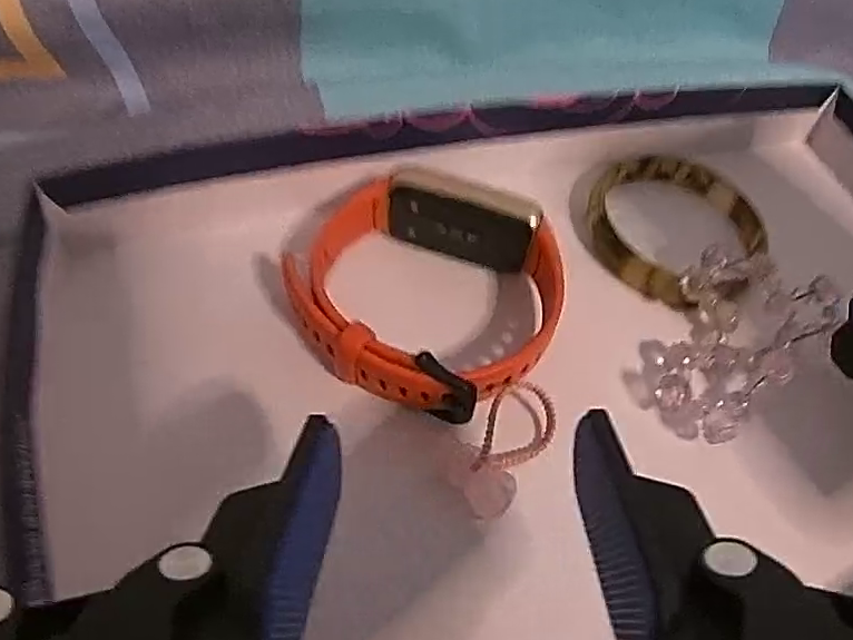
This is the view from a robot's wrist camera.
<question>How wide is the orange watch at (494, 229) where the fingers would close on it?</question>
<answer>It's about 6.7 centimeters across.</answer>
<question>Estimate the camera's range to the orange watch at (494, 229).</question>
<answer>The camera is 18.5 centimeters from the orange watch at (494, 229).</answer>
